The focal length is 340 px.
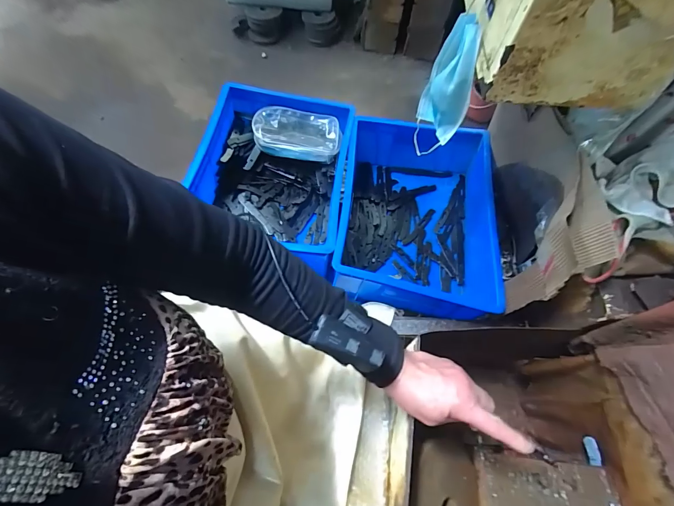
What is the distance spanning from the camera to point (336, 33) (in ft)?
6.437

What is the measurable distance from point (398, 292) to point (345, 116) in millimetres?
442

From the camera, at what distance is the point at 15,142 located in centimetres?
17.6

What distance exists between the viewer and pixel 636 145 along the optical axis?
0.502 metres

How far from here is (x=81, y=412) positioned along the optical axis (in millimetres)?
193

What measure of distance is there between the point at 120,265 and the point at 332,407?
43.1 centimetres

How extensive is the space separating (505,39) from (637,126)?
0.283m

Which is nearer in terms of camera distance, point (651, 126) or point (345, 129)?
point (651, 126)

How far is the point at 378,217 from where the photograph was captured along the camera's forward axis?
2.553ft

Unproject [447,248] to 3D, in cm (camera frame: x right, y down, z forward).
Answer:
(25.0, -1.1, 76.4)

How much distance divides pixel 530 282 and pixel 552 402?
0.589ft

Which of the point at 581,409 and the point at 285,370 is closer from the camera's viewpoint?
the point at 581,409

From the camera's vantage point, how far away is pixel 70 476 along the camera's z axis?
0.185 m

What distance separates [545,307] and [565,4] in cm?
41.6

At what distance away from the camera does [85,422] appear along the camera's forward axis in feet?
0.633

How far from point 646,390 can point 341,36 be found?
2.170 m

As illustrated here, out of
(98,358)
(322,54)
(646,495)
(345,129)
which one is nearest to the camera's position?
(98,358)

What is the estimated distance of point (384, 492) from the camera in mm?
470

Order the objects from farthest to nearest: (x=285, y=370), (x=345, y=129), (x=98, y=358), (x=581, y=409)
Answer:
(x=345, y=129)
(x=285, y=370)
(x=581, y=409)
(x=98, y=358)

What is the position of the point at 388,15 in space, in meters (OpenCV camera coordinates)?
(0.273, -1.264, 1.800)

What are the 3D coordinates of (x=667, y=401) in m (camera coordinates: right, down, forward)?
(0.332, 0.149, 0.339)

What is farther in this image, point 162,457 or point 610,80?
point 610,80

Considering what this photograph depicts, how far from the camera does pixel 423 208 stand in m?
0.816
